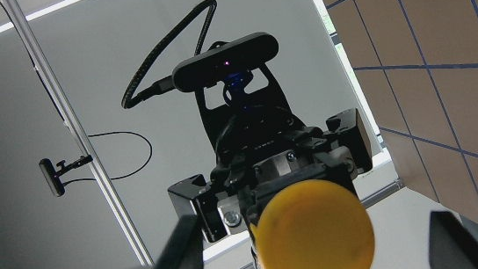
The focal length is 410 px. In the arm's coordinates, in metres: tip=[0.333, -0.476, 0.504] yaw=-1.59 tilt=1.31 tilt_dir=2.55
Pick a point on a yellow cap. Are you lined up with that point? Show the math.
Yellow cap: at (313, 233)
Where the gripper would land if lowered vertically: right of the image
Offset right in the image ≈ 0.006 m, ignoring height (the point only appears left of the landing spot because of the viewpoint)
Offset up in the image ≈ 0.024 m
Image right, in the arm's axes = (cos(yaw), sin(yaw)) = (cos(-1.59), sin(-1.59)) = (-0.019, -1.000)
Image up, in the arm's axes = (-sin(yaw), cos(yaw)) = (1.000, -0.019)
Move = offset right * image right + offset up * image up = 0.006 * (-0.019, -1.000) + 0.024 * (1.000, -0.019) = (0.024, -0.006) m
Target = tip + move = (0.333, -0.476) + (0.024, -0.006) = (0.357, -0.482) m
Length of the move = sqrt(0.024^2 + (-0.006)^2) = 0.025 m
Lined up (within 0.02 m)? 0.025 >= 0.02, so no
